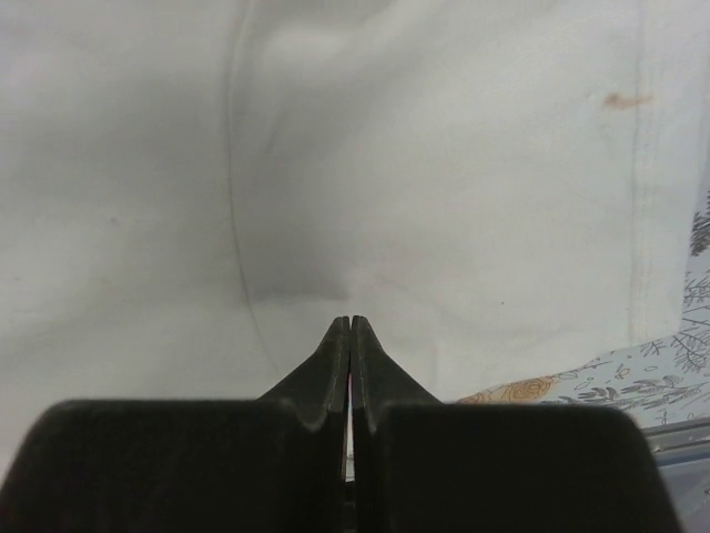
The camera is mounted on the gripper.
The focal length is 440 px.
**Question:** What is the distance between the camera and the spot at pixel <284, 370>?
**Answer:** Around 0.18 m.

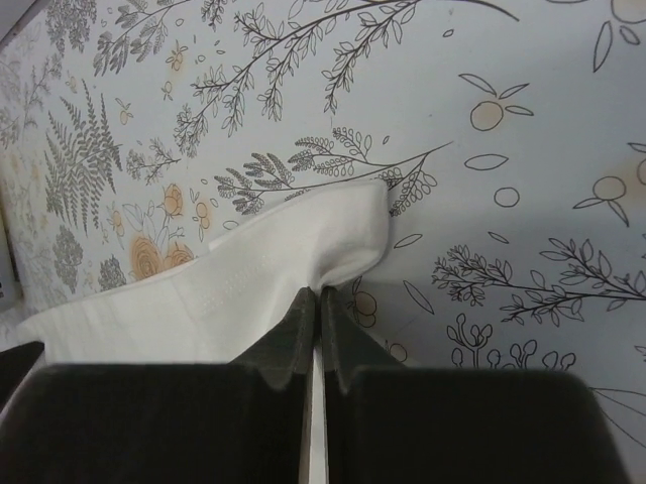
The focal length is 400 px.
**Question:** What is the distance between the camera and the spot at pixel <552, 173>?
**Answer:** Around 0.10 m.

